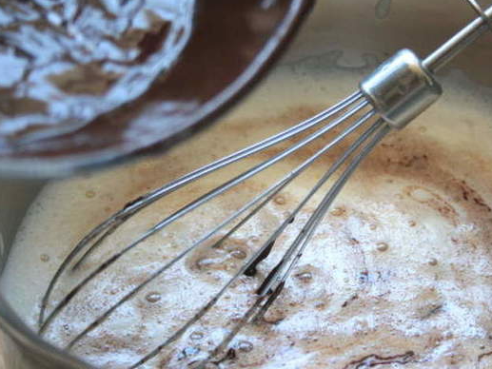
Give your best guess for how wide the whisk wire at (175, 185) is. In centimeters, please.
~0.2 cm

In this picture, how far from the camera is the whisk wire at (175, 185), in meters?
~0.332 m

